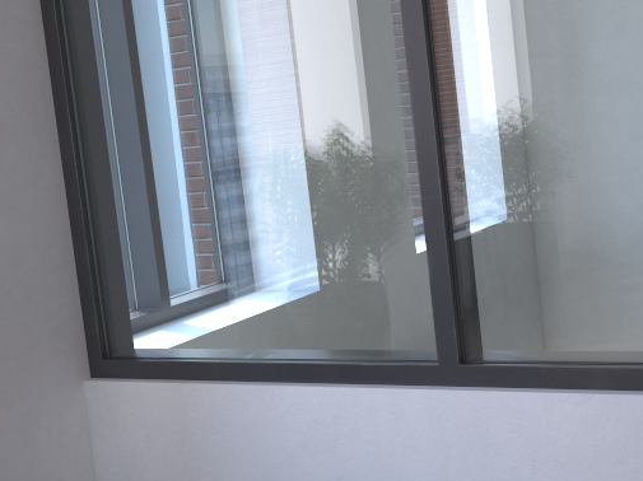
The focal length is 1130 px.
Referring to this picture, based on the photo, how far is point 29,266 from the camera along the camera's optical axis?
344 centimetres

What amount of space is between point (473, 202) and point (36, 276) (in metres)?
1.39

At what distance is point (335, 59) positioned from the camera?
307 cm

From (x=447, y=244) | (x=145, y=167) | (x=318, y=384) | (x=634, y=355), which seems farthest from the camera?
(x=145, y=167)

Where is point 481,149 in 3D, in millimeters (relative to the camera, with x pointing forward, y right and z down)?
(2901, 408, -232)

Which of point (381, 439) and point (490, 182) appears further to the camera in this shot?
point (381, 439)

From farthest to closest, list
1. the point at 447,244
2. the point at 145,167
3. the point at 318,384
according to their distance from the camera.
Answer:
the point at 145,167 > the point at 318,384 > the point at 447,244

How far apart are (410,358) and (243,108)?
2.81 ft

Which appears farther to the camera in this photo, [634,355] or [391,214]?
[391,214]

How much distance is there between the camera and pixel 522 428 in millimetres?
2888

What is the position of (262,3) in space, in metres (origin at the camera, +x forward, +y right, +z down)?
(3.16, -0.16, -0.67)

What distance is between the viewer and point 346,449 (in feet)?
10.4

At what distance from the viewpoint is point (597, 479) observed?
2807 mm

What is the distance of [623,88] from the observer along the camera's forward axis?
8.88ft

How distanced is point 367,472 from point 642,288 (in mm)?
918

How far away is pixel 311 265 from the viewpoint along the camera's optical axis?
10.5 feet

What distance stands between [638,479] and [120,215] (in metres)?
1.72

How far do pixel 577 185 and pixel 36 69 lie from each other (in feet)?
5.66

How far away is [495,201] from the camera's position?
2.90 m

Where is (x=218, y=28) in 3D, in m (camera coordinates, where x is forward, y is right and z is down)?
(3.25, -0.30, -0.61)

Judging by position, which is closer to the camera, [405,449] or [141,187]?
[405,449]

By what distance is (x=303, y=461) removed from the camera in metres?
3.24

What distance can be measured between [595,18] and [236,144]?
3.56 ft
